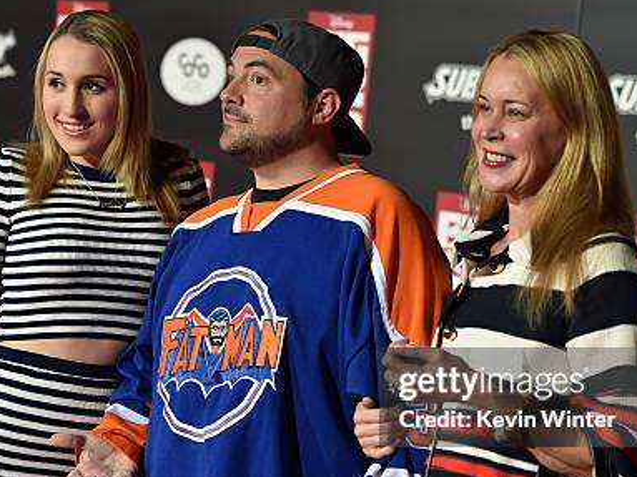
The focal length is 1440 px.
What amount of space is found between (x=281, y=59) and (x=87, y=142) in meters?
0.45

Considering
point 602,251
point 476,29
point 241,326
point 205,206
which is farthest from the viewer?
point 476,29

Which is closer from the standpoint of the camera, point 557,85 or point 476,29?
point 557,85

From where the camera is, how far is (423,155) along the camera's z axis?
3841mm

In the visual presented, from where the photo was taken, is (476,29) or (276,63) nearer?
(276,63)

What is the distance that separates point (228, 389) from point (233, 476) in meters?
0.12

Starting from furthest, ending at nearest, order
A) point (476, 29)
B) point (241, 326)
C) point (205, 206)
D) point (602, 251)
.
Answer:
point (476, 29), point (205, 206), point (241, 326), point (602, 251)

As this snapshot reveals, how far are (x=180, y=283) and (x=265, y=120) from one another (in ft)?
0.90

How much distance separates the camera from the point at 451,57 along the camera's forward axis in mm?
3805

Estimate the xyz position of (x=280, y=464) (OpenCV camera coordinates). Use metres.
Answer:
(-0.05, 0.31, 1.99)

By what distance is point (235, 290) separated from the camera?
2057mm

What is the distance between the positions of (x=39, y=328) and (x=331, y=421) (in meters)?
0.62

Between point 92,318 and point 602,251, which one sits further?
point 92,318

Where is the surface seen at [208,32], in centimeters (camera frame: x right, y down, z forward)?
(-33, -63, 438)

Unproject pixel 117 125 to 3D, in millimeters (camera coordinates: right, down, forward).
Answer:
(-342, -192, 2443)

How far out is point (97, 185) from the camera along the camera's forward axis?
2432 mm

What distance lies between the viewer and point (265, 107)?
2.12m

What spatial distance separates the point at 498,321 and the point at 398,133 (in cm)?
218

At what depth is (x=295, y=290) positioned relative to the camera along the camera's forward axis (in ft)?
6.61

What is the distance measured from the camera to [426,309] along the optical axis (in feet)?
6.46

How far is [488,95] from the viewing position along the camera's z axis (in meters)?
1.86

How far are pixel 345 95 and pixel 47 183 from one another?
1.84ft

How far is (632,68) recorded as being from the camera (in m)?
3.43
